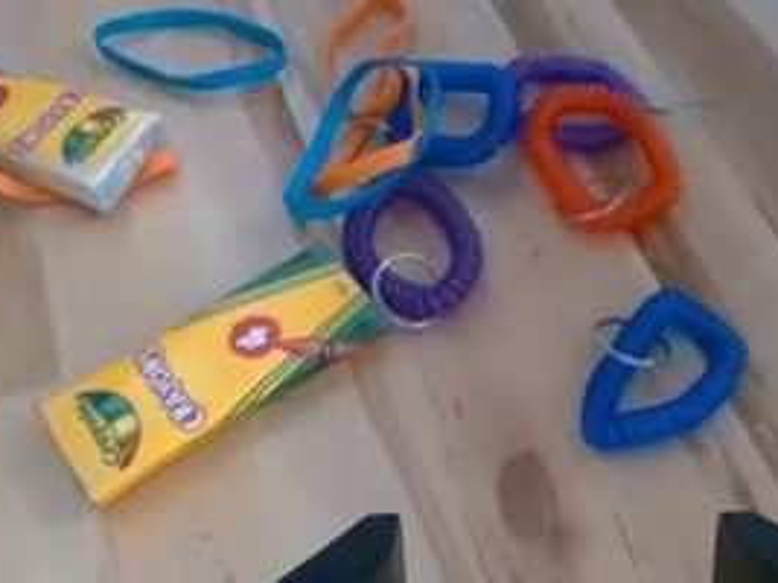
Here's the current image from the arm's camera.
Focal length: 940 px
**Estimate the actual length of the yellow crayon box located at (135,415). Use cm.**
Roughly 9.5 cm.

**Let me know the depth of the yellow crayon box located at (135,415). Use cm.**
Roughly 26.4 cm.

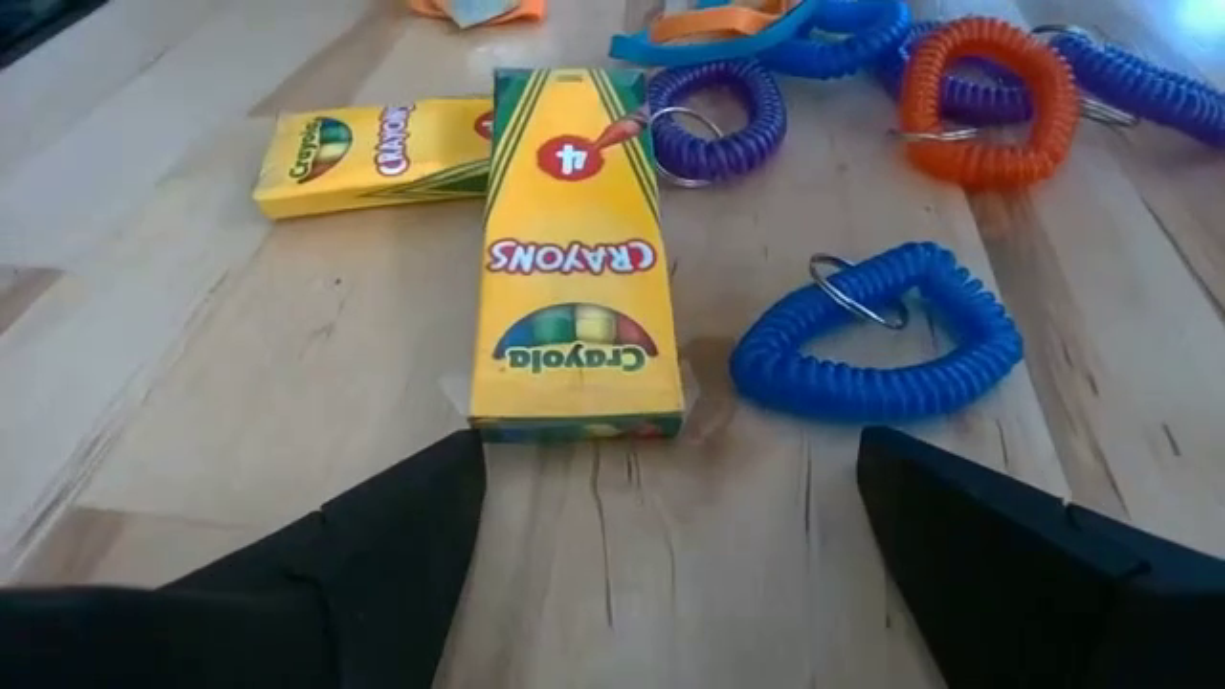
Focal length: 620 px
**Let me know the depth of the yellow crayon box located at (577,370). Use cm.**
Roughly 10.9 cm.

